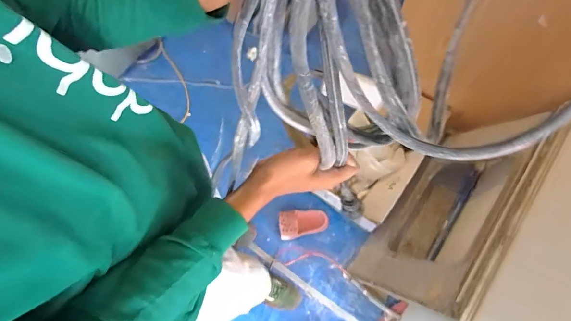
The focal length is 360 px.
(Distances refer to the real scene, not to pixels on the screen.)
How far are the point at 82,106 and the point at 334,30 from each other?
0.776 ft

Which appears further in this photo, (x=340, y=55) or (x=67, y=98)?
(x=67, y=98)

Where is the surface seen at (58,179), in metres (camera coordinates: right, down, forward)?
(-0.177, 0.015, 0.278)

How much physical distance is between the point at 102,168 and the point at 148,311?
14.6 centimetres

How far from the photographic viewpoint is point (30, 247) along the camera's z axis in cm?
25.7

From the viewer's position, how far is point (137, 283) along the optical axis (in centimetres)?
35.9

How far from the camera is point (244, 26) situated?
0.909 feet

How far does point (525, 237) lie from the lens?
902 mm

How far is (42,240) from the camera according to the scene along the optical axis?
26.6 cm

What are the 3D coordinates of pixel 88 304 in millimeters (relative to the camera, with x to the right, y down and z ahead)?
(-187, 137, 339)

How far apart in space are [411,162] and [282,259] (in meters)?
0.628

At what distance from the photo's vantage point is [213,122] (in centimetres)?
165.5

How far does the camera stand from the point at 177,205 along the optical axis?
43.7cm

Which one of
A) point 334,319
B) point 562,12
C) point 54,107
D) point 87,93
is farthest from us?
point 334,319

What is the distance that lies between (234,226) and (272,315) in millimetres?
1069

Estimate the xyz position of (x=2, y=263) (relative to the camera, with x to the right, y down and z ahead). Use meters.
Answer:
(-0.189, 0.069, 0.237)

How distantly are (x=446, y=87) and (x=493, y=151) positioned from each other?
11.3 centimetres

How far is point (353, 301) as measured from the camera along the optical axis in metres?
1.346

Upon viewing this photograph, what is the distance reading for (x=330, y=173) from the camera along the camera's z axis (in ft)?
1.422

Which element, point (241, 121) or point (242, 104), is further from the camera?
point (241, 121)

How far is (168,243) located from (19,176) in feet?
0.570

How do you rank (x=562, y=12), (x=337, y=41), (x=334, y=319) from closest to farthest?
(x=337, y=41), (x=562, y=12), (x=334, y=319)
